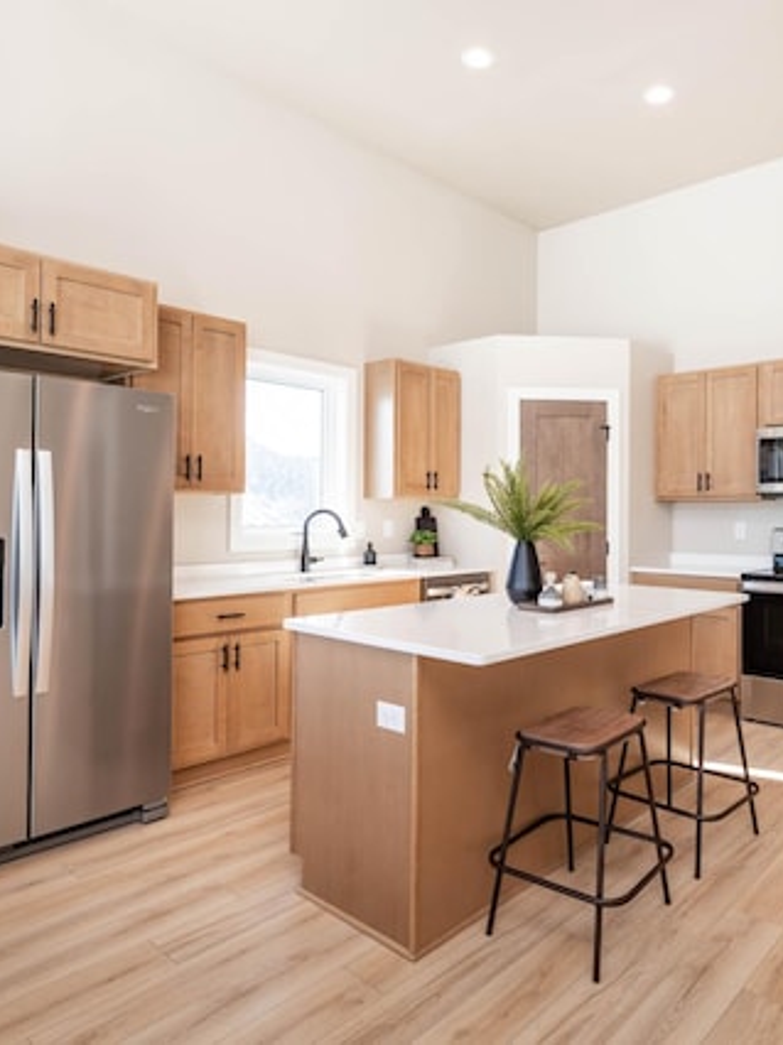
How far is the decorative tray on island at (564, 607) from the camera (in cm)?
285.7
